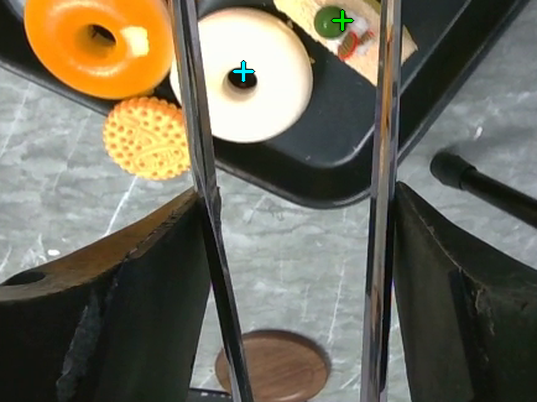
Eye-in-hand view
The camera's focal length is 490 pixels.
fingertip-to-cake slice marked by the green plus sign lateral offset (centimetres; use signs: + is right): 1.4
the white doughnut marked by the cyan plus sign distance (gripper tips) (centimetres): 11.7
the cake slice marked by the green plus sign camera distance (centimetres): 20.8
